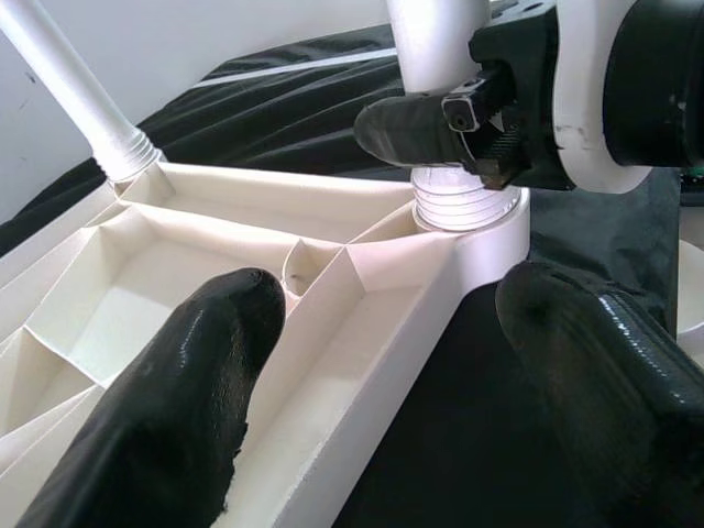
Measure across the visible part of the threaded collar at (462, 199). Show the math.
Actual size ≈ 4.4 cm
Opposite edges: (415, 199), (517, 199)
Size in pixels = 517 - 415 = 102 px
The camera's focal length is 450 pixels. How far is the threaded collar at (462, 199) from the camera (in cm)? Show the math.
Depth = focal length × actual size / size in pixels = 450 × 4.4 / 102 = 19.4 cm
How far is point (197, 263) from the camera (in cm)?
28.7
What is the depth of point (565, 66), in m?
0.113
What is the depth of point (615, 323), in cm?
6.6
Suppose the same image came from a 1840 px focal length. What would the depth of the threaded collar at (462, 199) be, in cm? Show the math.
Depth = focal length × actual size / size in pixels = 1840 × 4.4 / 102 = 79.4 cm
